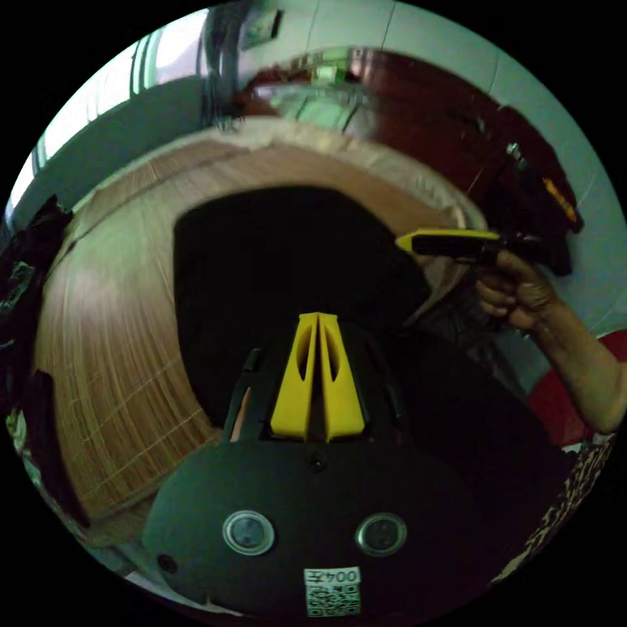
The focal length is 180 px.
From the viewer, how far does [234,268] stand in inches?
8.66

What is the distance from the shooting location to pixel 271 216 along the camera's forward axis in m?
0.267

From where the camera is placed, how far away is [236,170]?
0.429 meters

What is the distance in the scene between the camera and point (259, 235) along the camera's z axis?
24.8cm

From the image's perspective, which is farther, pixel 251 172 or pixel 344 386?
pixel 251 172

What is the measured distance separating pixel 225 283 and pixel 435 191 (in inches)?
26.75

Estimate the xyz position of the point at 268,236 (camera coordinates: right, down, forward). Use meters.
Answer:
(-0.070, -0.120, 0.249)

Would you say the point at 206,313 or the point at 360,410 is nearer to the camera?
the point at 360,410

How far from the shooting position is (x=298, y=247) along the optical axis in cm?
24.6

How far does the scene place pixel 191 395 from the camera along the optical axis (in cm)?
16.9

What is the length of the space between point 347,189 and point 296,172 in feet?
0.545

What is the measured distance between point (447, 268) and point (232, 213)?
1.660 feet

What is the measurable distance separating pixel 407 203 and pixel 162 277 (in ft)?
1.958

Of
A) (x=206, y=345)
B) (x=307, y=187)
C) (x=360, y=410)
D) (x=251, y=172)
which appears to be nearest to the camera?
(x=360, y=410)

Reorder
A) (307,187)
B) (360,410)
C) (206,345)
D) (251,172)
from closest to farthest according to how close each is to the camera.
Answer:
1. (360,410)
2. (206,345)
3. (307,187)
4. (251,172)

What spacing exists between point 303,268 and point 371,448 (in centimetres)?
21.6

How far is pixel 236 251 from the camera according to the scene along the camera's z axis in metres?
0.230

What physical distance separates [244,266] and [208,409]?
176 mm

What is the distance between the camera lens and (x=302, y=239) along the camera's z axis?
0.254 meters

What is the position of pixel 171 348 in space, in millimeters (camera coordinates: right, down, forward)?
(-182, 37, 188)

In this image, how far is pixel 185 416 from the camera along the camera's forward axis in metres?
0.157

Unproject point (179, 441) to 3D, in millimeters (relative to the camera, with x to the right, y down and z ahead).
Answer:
(-150, 134, 142)

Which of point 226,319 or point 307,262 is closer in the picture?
point 226,319
